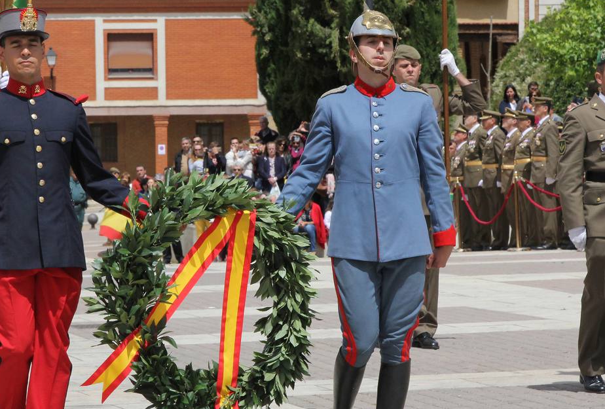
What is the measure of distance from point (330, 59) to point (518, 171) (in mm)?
13574

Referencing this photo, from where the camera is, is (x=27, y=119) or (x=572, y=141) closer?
(x=27, y=119)

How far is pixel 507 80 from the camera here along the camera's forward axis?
143 ft

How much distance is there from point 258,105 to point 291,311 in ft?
159

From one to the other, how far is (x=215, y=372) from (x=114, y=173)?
35.7 meters

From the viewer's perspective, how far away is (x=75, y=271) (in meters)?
6.04

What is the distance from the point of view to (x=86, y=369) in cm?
963

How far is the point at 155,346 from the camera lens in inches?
234

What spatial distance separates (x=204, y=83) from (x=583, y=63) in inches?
791

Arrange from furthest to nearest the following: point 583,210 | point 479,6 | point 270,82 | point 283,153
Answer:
1. point 479,6
2. point 270,82
3. point 283,153
4. point 583,210

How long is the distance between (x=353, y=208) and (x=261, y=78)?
32936 mm

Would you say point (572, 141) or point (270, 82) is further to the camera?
point (270, 82)

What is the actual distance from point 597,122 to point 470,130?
49.7ft

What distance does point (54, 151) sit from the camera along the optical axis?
5990 millimetres

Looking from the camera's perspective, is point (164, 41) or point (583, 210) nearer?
point (583, 210)

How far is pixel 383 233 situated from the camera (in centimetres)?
617

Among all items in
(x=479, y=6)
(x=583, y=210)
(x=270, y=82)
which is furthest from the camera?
(x=479, y=6)

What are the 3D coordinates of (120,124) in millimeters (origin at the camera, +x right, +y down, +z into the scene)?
(-7436, -3295, 54552)

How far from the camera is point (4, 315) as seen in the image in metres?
5.82

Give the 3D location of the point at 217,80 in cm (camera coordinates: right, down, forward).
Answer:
(-345, -502, 5390)

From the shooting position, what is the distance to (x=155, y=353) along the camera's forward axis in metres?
5.93

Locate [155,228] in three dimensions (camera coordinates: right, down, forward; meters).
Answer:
(-0.65, 0.10, 5.90)

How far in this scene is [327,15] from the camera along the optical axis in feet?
114
